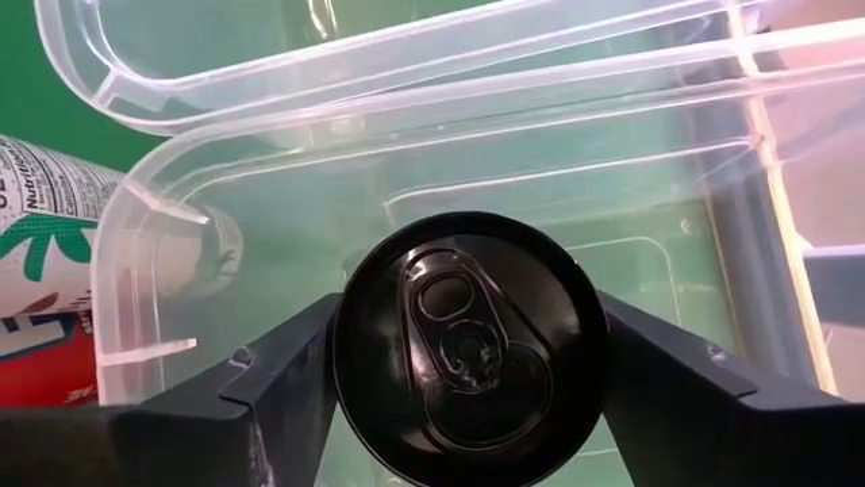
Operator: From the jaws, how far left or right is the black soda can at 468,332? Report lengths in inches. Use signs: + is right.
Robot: -0.1
